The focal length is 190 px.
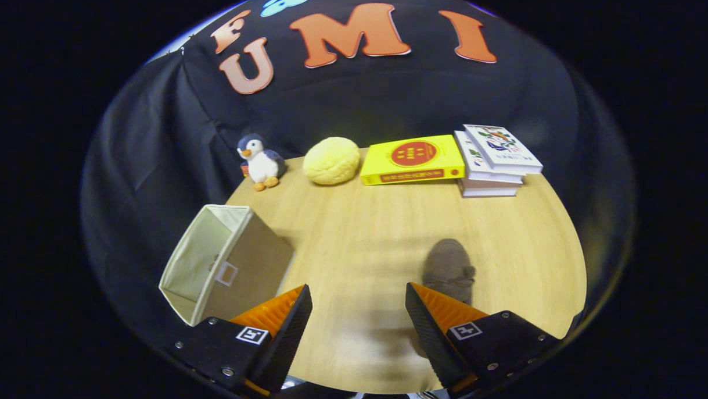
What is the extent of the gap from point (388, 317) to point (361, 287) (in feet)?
0.274

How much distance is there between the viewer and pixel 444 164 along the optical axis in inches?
16.11

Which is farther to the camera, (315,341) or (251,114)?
(251,114)

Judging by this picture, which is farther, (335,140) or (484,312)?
(335,140)

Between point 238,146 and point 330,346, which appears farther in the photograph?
point 238,146

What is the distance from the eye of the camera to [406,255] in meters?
0.339

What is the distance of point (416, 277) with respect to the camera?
299mm

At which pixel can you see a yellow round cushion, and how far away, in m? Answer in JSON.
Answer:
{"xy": [331, 161], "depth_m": 0.492}

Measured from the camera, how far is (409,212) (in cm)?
41.3

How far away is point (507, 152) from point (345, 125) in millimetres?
556

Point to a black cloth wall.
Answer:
(154, 139)

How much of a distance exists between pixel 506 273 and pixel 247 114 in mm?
1168

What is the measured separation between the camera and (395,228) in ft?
1.284

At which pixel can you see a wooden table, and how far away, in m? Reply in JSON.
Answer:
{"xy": [386, 226], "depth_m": 0.403}

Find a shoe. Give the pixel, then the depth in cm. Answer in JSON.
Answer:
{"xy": [449, 270], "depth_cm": 22.9}

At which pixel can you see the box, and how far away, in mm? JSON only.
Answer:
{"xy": [224, 261], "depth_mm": 221}

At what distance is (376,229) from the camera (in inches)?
15.95

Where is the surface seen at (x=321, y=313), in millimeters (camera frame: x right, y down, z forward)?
(-61, 237, 286)

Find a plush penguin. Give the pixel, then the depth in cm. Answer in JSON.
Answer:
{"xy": [261, 161], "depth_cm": 60.2}

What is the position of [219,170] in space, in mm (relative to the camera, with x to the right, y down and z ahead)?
(-767, -202, 888)

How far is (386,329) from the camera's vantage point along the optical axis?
0.238 m

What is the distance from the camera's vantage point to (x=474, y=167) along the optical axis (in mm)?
362

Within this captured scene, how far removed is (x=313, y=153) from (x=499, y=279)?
0.555 m
